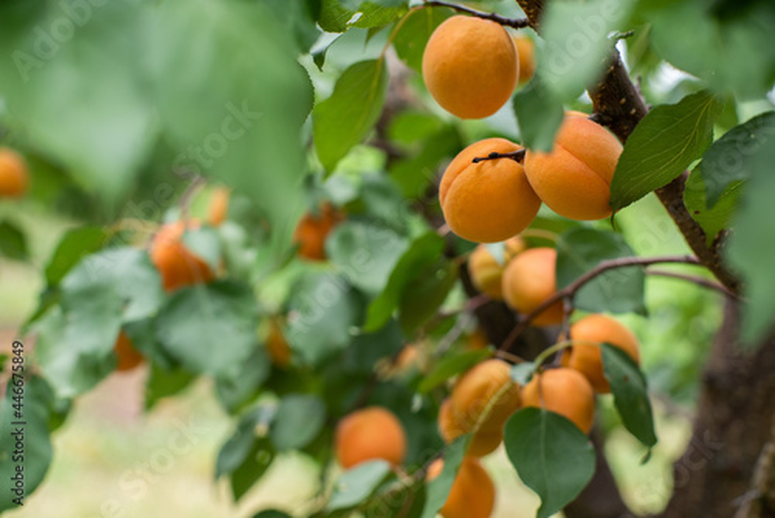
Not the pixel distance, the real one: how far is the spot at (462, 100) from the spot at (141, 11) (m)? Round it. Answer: 0.21 meters
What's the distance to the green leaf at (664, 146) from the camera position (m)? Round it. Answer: 0.44 meters
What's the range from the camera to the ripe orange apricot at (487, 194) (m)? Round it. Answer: 0.47 meters
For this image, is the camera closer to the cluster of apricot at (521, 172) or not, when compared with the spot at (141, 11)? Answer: no
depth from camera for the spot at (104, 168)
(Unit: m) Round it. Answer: 0.28 meters
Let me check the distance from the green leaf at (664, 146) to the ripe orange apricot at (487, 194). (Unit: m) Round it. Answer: 0.08 meters
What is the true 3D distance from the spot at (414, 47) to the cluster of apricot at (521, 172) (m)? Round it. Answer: 0.14 meters
